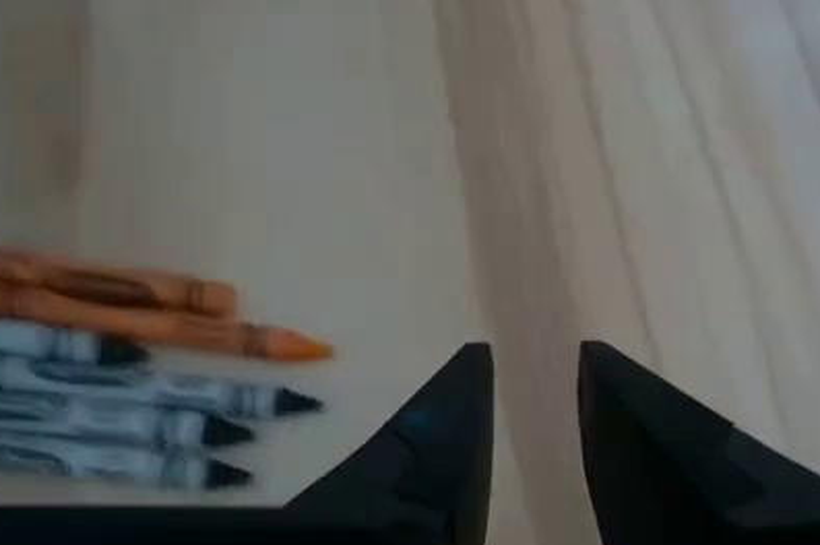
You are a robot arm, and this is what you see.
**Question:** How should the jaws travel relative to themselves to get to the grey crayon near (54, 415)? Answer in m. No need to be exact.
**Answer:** Travel 0.11 m to the left, 0.04 m down and 0.04 m forward.

